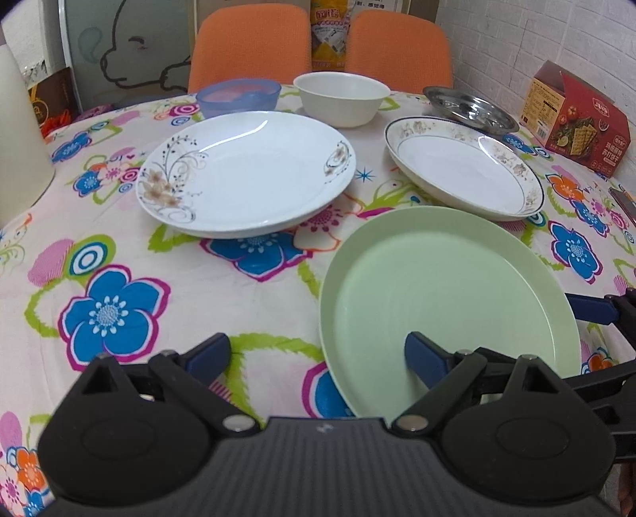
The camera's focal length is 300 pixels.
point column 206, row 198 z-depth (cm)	22.5
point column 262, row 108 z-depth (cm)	29.1
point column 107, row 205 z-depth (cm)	22.0
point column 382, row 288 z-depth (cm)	18.8
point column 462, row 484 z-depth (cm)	4.0
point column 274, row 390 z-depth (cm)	14.2
